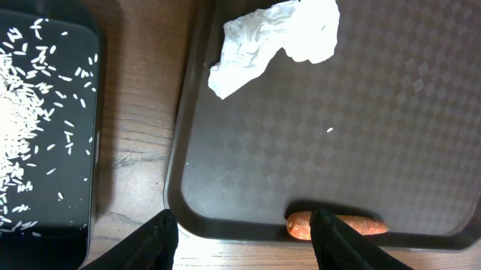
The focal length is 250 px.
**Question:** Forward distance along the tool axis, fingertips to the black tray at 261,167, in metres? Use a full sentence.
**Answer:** The black tray at 261,167 lies ahead of the gripper tips, along the gripper axis, by 0.124 m.

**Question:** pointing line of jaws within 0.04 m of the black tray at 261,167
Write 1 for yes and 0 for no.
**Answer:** 0

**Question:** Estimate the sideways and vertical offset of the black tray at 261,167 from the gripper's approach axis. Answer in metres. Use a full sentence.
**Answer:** To line the gripper up with the black tray at 261,167 in its own frame, it should move 0.019 m to the right and 0.057 m down.

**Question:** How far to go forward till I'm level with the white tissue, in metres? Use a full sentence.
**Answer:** The white tissue lies ahead of the gripper tips, along the gripper axis, by 0.124 m.

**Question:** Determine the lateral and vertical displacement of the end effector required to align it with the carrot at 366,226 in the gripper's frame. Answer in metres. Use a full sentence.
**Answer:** The alignment correction needed for the carrot at 366,226 in the gripper frame is 0.133 m to the right and 0.128 m down.

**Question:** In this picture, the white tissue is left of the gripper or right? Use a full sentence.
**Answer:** Relative to my fingers, the white tissue is on my right.

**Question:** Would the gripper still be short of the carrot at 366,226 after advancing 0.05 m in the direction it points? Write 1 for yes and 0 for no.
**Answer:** 1

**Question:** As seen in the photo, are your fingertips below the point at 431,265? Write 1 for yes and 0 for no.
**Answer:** 0.

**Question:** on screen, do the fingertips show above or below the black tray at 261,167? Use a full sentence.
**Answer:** In the image, the fingertips are below the black tray at 261,167.

